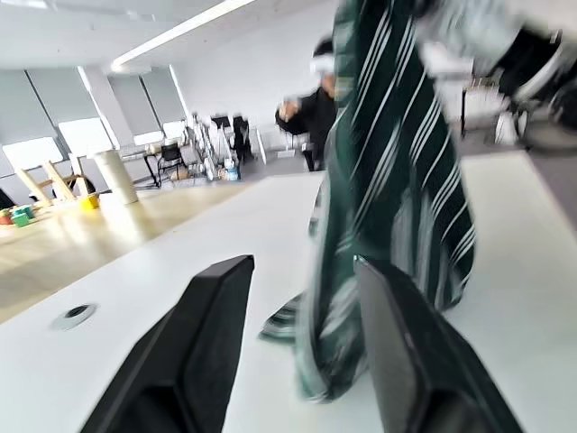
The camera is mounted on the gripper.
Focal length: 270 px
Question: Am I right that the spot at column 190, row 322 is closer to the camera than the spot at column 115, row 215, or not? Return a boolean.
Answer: true

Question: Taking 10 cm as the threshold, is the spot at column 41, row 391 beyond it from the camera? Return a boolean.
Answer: true

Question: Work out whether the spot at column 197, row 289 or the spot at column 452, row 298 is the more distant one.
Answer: the spot at column 452, row 298

